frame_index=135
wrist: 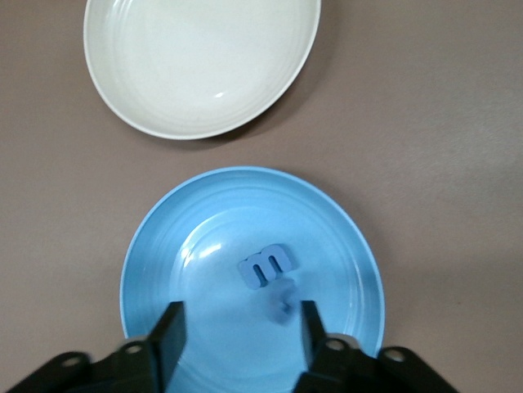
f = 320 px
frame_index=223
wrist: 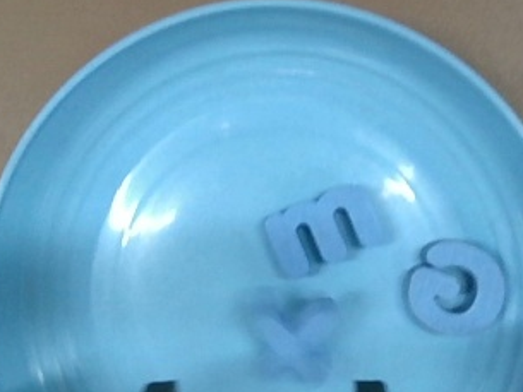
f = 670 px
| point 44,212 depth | 9.7 inches |
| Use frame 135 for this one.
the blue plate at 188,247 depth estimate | 10.7 inches |
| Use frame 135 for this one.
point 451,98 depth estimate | 9.3 inches |
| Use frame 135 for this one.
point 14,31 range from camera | 13.0 inches |
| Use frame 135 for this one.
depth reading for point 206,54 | 11.1 inches |
